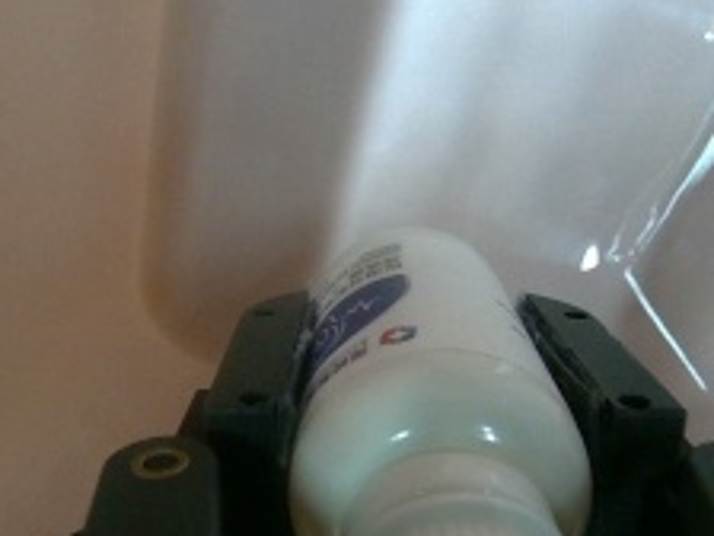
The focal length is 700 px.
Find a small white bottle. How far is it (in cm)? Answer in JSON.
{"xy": [441, 464], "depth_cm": 6.7}
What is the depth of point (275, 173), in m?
0.126
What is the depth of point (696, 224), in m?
0.125
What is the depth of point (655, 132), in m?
0.118
